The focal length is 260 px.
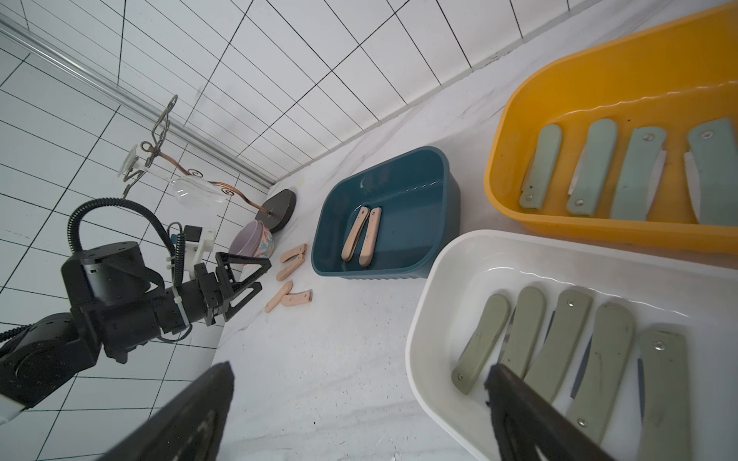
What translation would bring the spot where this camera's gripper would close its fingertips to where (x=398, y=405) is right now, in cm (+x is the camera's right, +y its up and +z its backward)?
(4.7, -14.5, -21.4)

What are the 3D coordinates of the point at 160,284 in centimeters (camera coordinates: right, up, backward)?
(-27.3, -7.0, -35.7)

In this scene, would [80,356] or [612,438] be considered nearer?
[612,438]

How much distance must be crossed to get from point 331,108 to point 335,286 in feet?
1.252

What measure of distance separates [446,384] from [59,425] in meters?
0.802

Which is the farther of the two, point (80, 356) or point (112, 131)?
point (112, 131)

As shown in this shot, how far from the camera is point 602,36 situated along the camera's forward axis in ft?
0.989

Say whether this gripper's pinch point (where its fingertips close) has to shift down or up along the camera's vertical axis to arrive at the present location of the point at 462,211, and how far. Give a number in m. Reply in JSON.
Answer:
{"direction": "up", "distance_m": 0.074}

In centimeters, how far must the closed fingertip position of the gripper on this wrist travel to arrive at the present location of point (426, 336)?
19.2

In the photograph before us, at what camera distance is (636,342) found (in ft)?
0.637

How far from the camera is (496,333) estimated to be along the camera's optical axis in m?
0.254

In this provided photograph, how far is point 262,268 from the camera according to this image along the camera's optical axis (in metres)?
0.405

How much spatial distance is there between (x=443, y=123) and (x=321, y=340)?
1.315 ft

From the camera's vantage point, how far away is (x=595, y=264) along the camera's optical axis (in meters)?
0.196

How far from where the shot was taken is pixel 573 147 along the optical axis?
0.273 m

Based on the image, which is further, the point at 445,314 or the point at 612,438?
the point at 445,314

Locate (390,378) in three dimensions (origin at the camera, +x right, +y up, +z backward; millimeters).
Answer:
(41, -176, -328)

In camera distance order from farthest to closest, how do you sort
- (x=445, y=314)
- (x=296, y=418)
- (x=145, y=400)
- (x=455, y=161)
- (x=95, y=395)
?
(x=145, y=400)
(x=95, y=395)
(x=296, y=418)
(x=455, y=161)
(x=445, y=314)

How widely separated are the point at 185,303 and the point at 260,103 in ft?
1.557

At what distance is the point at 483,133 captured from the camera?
0.368 meters

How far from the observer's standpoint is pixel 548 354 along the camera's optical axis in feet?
0.729

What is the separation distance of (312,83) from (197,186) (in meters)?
0.329

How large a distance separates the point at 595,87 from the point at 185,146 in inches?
37.33

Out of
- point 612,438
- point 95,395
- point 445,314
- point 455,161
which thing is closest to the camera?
point 612,438

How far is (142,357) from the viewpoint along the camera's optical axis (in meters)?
0.647

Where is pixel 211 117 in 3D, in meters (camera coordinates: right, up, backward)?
(-0.409, 0.292, -0.716)

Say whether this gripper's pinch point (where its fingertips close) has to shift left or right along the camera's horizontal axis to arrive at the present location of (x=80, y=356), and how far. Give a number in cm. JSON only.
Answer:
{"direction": "left", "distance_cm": 31.9}
